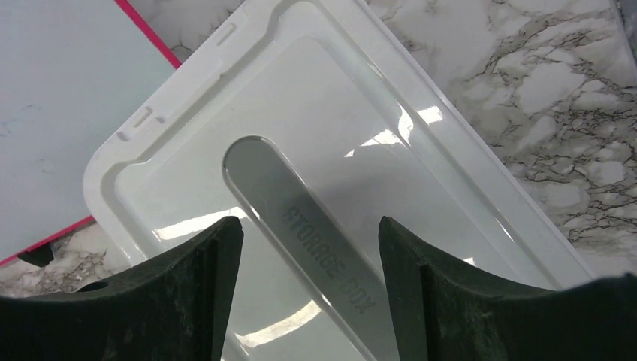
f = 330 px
How far left/right must the TCP travel to sit in line with the white lid (m)? Digits only. Use signs: + is right.
-0.005

How far ahead along the tool axis is the white lid from the TCP (m)? Digits only.
0.082

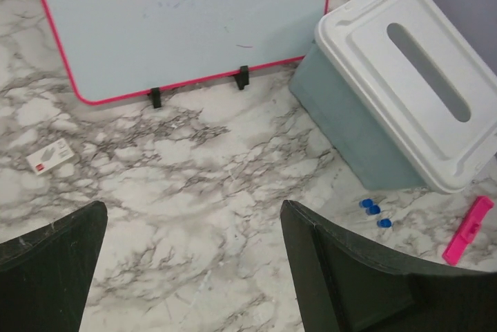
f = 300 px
How far left/right must the TCP travel to sit in line with the white lid (m)? Digits only. Positive means right.
+0.236

How far ahead along the tool axis is the white lid from the TCP (m)? Digits only.
0.323

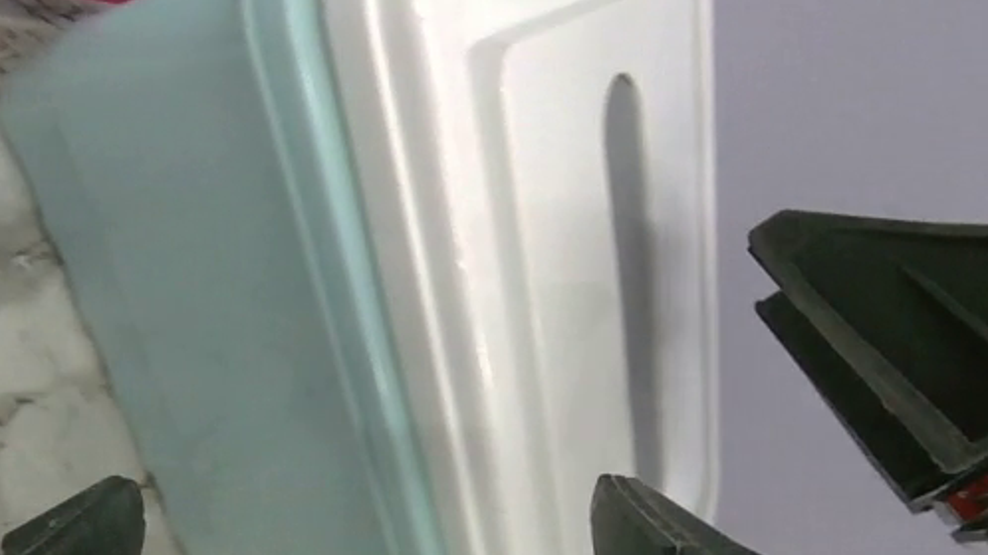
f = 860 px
How far left/right must the TCP travel to sit in line with the white lid (m)? Digits only. Count right as positive.
+0.031

How far ahead along the tool axis is the white lid from the TCP (m)? Digits only.
0.108

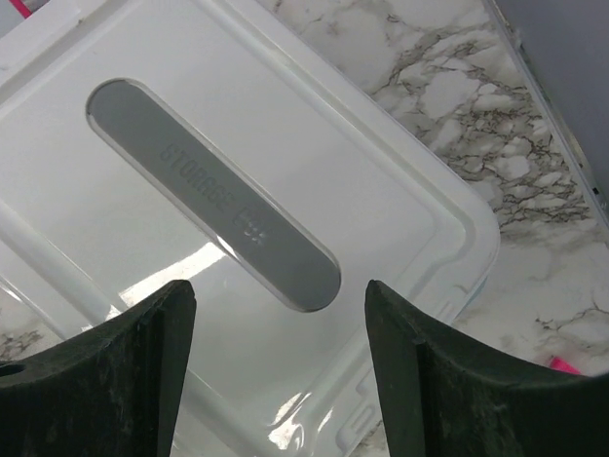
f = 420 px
How far left/right must the TCP travel to sit in line with the white lid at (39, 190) (m)? Digits only. Positive means right.
-0.125

How far ahead along the tool axis is the white lid from the TCP (m)? Digits only.
0.076

